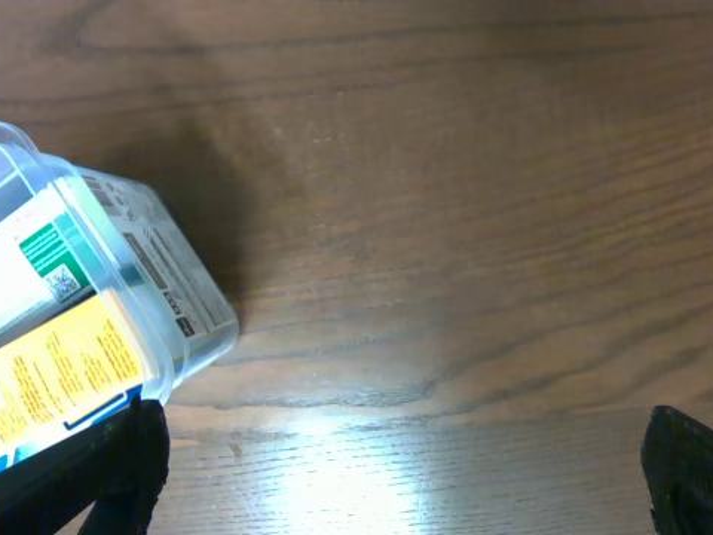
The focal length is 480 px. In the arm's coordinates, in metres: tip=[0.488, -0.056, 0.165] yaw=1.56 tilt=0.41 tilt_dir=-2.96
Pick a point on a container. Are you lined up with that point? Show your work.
Container: pixel (57, 231)
Going straight down, the gripper lands at: (431, 321)
Error right in the image ~ -0.148 m
Error up in the image ~ 0.046 m
Image right, in the arm's axes = (cos(yaw), sin(yaw)) = (cos(1.56), sin(1.56)) = (0.011, 1.000)
Image up, in the arm's axes = (-sin(yaw), cos(yaw)) = (-1.000, 0.011)
Move = error right * image right + error up * image up = -0.148 * (0.011, 1.000) + 0.046 * (-1.000, 0.011) = (-0.048, -0.147) m
New position = tip + move = (0.488, -0.056) + (-0.048, -0.147) = (0.440, -0.203) m
Distance to move = sqrt((-0.048)**2 + (-0.147)**2) = 0.155 m
Lined up (within 0.02 m)? 0.155 >= 0.02, so no
